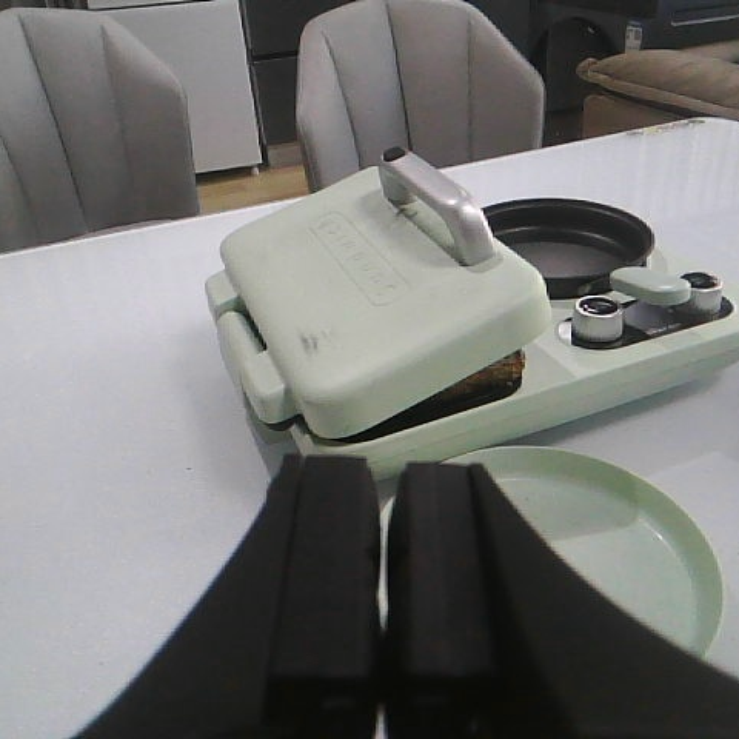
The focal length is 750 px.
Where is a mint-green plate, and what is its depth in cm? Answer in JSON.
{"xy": [613, 524], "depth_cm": 44.4}
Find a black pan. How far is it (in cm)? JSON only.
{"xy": [575, 239], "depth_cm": 67.1}
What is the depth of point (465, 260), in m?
0.471
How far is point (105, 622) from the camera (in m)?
0.413
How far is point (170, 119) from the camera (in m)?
1.643
